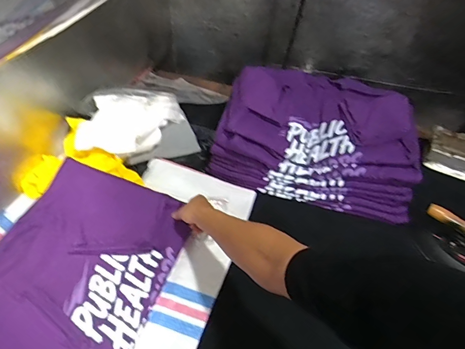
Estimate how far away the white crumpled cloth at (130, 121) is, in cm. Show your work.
Endpoints: (83, 122), (183, 120)
Physical span ~ 27.3 cm
Span in the image = sqrt((183 - 83)**2 + (122 - 120)**2) = 100 px
Focal length ~ 350 px
Depth = focal length * physical span / span in the image = 350 * 27.3 / 100 = 95.5 cm
